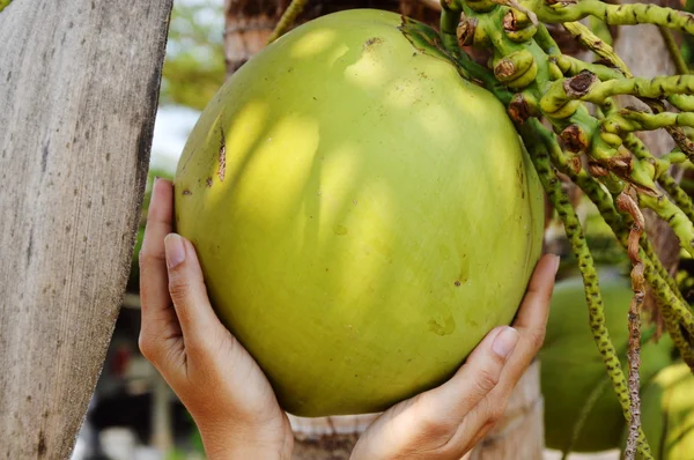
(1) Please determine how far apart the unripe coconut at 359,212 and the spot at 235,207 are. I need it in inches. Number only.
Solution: 2.6
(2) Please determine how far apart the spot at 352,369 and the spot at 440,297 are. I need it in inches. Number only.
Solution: 2.3
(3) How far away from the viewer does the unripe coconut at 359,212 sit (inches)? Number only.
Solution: 24.9
